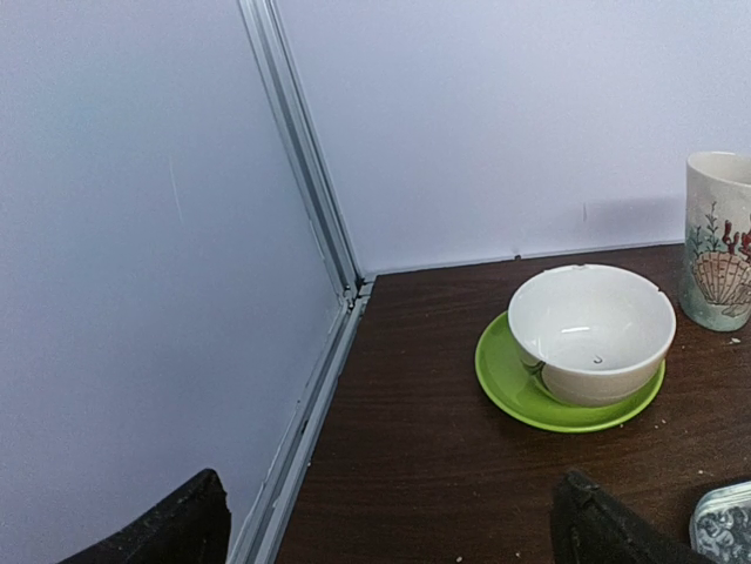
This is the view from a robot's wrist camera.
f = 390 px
For the shell-pattern mug to end up at the green saucer at (507, 384), does it shift right or left?
Left
relative to the shell-pattern mug, is the green saucer at (507, 384) down or up in the photo
Down
Would the gripper's fingertips be short of the shell-pattern mug after a 230 millimeters push forward? True or false?
False
